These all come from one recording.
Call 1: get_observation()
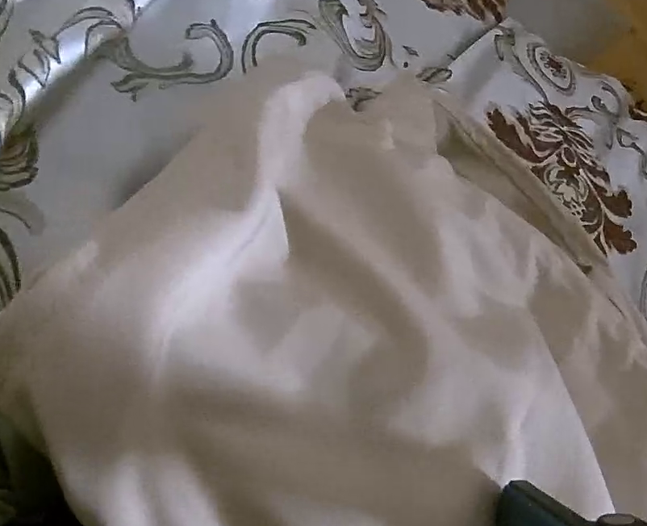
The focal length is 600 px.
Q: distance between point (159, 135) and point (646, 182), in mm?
Point (159, 135) and point (646, 182) sit about 450 millimetres from each other.
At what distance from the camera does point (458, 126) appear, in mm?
From the lens, point (458, 126) is about 325 millimetres away.
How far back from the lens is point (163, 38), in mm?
Seen from the camera, point (163, 38) lies at a depth of 249 millimetres.
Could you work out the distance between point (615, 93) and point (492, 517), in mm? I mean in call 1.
Point (492, 517) lies at a distance from point (615, 93) of about 585 millimetres.
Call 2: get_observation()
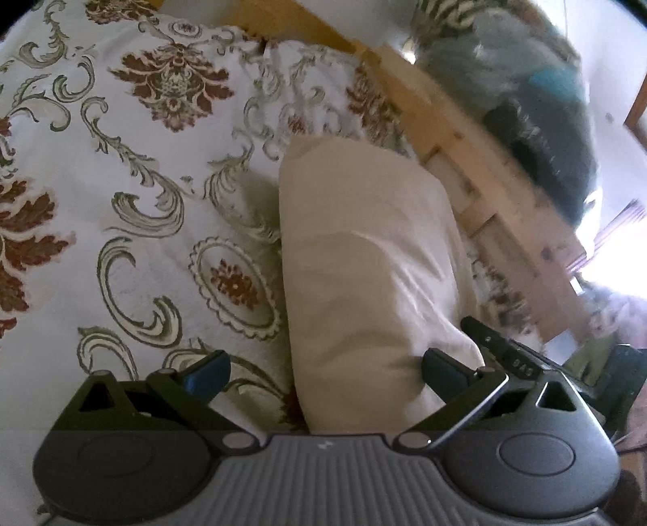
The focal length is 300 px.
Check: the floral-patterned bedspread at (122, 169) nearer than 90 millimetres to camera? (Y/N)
N.
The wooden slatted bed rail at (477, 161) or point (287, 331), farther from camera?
Measured from the camera, the farther of the wooden slatted bed rail at (477, 161) and point (287, 331) is the wooden slatted bed rail at (477, 161).
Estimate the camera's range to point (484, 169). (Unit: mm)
The z-distance from the camera to point (484, 169) is 506 millimetres.
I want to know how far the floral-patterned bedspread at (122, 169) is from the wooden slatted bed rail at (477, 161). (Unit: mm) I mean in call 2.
The straight-line distance between the floral-patterned bedspread at (122, 169) and the wooden slatted bed rail at (477, 161) is 586 millimetres.
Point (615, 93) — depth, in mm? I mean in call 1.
Point (615, 93) lies at roughly 575 millimetres from the camera.
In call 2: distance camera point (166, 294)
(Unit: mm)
The camera is separated from point (166, 294) by 155 millimetres.
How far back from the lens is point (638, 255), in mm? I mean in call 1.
Looking through the camera, point (638, 255) is about 436 millimetres away.
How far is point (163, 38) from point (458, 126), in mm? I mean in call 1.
A string stretched from point (163, 38) to point (458, 126) would measure 166 millimetres.
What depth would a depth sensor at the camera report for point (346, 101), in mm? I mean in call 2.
Measured from the camera, point (346, 101) is 466 millimetres away.
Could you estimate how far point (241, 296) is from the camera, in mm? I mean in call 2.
The depth at point (241, 296) is 196 millimetres.
